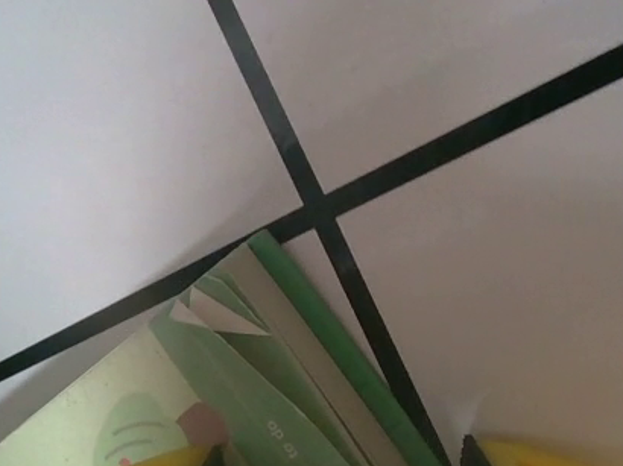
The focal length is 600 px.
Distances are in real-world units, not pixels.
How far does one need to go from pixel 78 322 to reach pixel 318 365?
0.179 ft

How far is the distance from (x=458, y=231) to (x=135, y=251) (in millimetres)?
59

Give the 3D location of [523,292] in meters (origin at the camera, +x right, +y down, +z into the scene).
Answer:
(0.030, 0.008, 0.084)

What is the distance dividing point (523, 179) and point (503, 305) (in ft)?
0.06

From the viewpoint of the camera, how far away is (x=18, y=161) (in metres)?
0.12

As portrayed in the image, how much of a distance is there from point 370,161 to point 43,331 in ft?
0.26

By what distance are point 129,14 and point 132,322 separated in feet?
0.18

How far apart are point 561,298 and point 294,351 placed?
0.128 feet

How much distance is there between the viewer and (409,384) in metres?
0.09

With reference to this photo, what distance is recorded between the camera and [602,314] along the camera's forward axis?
0.262 ft

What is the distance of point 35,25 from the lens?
11.1 centimetres

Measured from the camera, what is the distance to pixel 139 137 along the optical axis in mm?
106

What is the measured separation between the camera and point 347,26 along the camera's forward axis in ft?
0.29

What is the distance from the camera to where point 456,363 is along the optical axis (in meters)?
0.09

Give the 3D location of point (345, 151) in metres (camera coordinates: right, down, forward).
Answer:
(0.005, -0.012, 0.091)

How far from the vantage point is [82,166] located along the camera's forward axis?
0.11 m

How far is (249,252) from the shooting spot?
9.7cm

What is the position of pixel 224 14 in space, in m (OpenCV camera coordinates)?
(-0.014, -0.034, 0.095)
